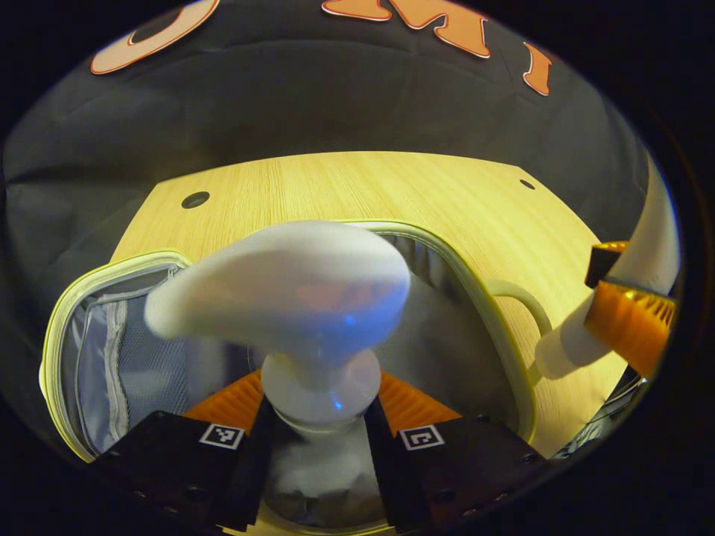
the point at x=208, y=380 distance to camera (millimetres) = 125
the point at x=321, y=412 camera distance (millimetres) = 88
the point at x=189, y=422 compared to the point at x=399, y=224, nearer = point at x=189, y=422
